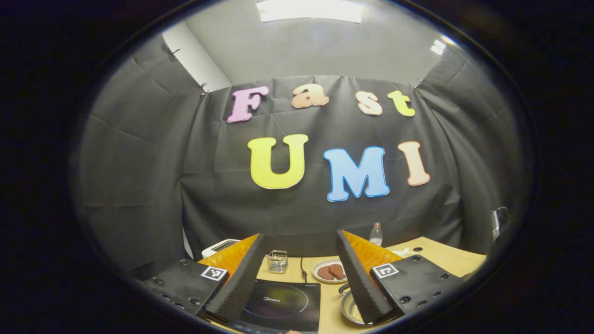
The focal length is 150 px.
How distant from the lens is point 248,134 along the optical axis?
849 millimetres

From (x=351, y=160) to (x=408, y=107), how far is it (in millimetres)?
726

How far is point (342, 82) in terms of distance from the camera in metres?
0.908

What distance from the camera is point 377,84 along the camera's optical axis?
34.43 inches

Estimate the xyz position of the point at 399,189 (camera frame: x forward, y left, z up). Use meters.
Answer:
(0.675, -0.572, -0.120)

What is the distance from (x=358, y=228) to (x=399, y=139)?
642 millimetres

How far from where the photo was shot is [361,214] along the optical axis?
685 millimetres

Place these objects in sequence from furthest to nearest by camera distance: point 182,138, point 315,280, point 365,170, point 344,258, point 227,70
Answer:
point 227,70 → point 182,138 → point 365,170 → point 315,280 → point 344,258

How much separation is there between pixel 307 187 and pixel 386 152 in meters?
0.507

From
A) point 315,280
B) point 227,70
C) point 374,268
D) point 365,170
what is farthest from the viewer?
point 227,70

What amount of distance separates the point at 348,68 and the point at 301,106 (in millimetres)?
1829

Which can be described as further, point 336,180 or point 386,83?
point 386,83

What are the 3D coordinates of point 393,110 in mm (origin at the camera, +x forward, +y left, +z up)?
(792, -675, 471)

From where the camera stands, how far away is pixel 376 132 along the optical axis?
76.9 centimetres

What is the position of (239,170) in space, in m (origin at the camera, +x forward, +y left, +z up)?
(0.790, 0.326, 0.000)

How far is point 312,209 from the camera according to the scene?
72.7 cm

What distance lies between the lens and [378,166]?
72.5 cm

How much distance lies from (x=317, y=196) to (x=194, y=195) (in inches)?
29.97

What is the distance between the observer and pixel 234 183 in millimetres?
776

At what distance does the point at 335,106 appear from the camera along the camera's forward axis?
84.7 centimetres

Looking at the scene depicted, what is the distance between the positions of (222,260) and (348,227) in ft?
2.392

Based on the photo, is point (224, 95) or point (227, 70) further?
point (227, 70)
